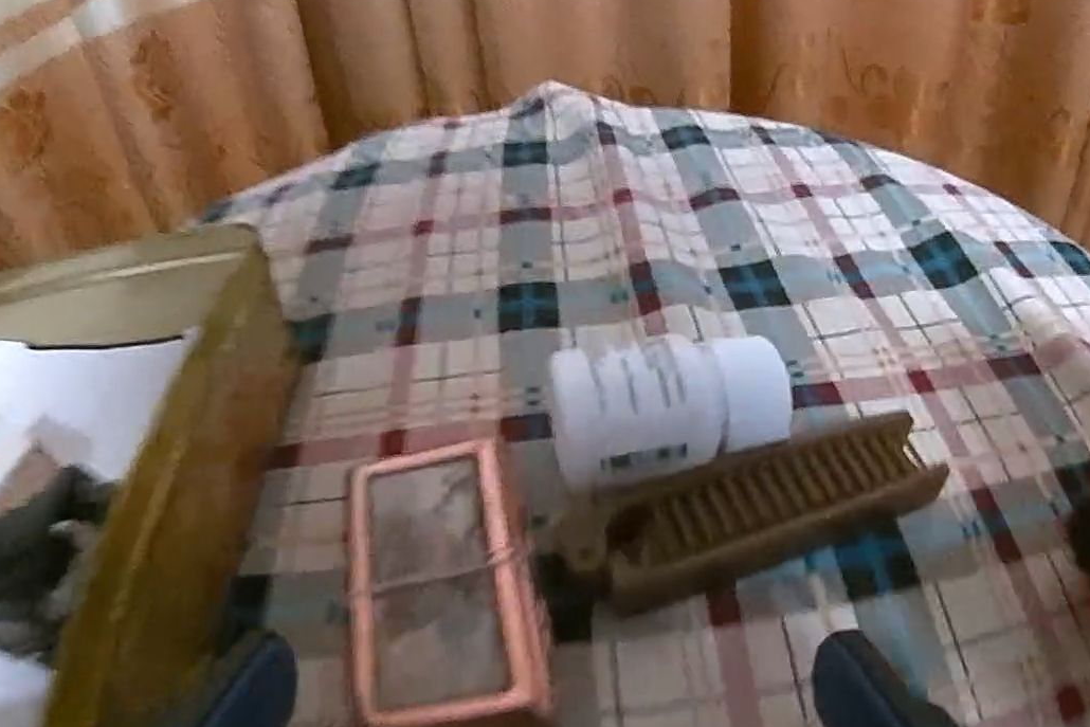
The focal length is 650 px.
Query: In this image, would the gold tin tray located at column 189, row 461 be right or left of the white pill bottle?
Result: Left.
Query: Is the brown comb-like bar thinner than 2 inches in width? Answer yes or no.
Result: Yes.
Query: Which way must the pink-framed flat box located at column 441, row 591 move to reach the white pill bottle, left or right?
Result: Right.
